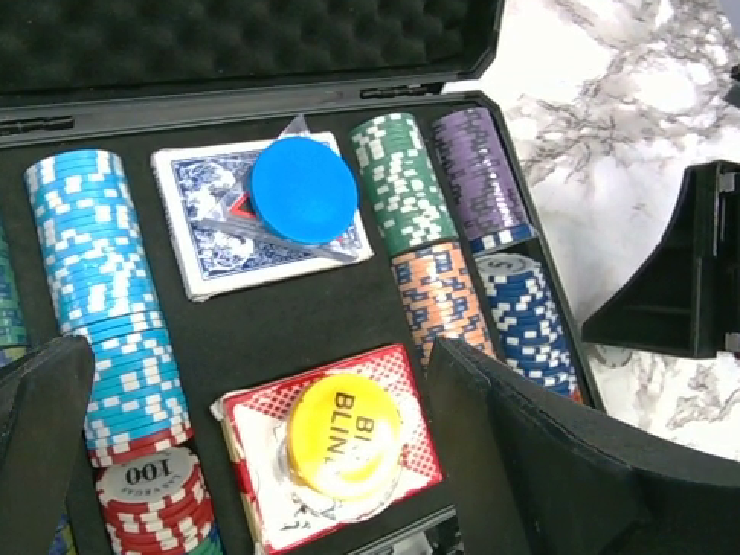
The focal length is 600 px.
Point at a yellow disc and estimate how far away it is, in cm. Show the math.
Position in the image: (344, 426)
Edge pixels: (344, 374), (344, 499)
Size in pixels = 499 - 374 = 125 px
Physical size: about 4.9 cm
Depth = focal length * physical size / size in pixels = 600 * 4.9 / 125 = 23.5 cm
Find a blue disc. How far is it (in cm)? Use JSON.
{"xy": [302, 185], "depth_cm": 25.9}
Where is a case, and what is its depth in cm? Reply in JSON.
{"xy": [0, 37], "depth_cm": 24.2}
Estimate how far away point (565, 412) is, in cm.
9.4
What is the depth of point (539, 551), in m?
0.085
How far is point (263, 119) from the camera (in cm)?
28.6
